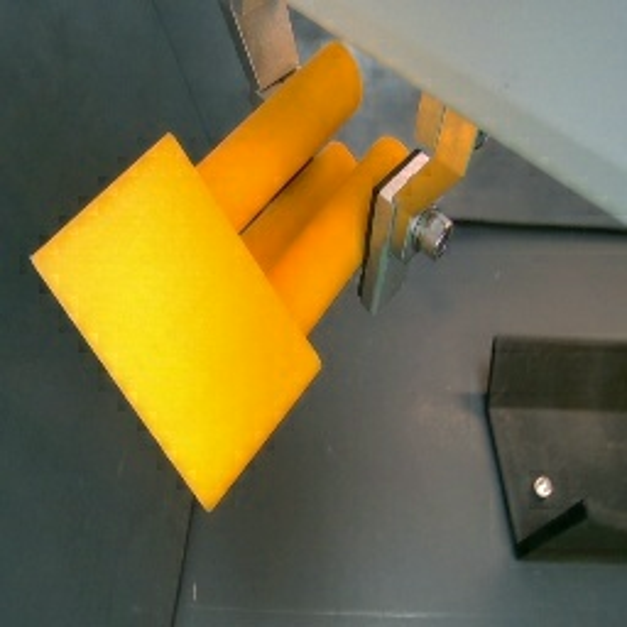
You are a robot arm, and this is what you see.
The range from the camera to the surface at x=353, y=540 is 0.24 m.
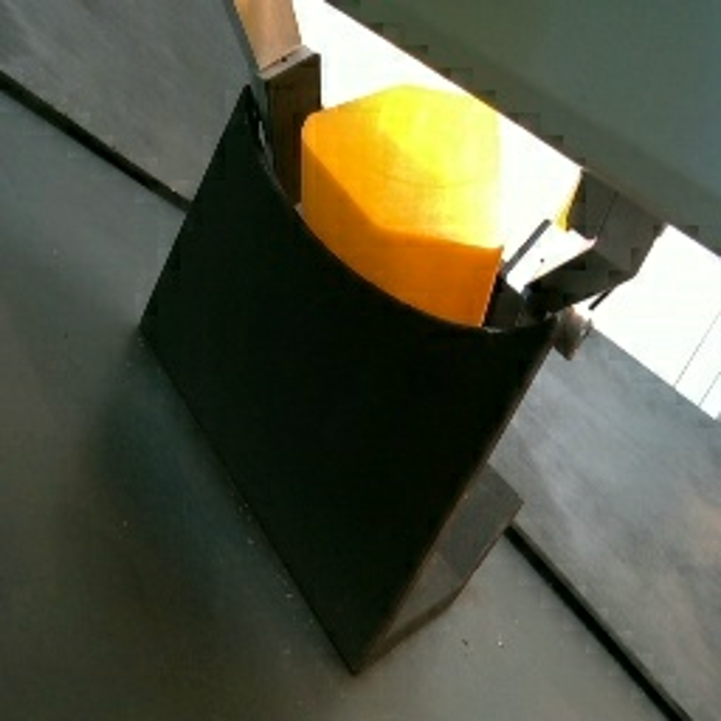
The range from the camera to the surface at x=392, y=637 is 0.11 m.
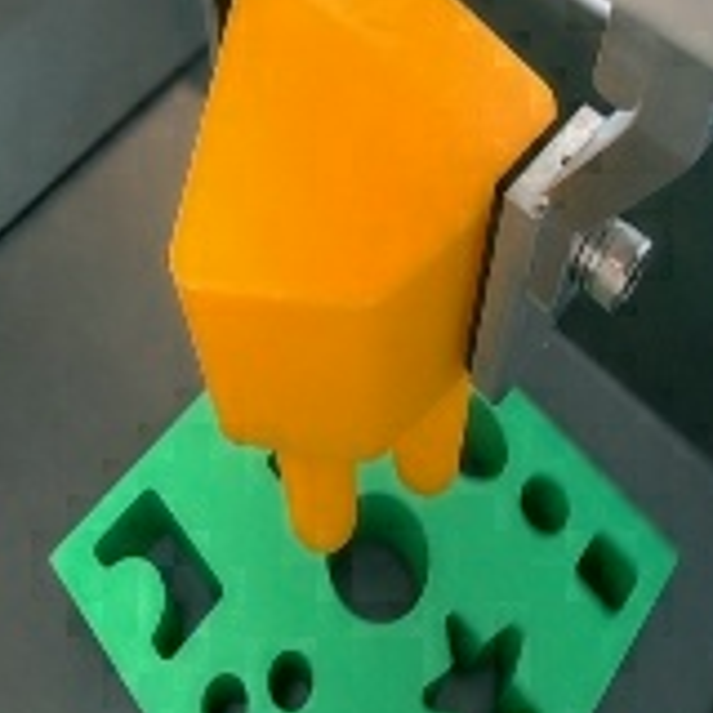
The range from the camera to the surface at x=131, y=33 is 0.53 m.
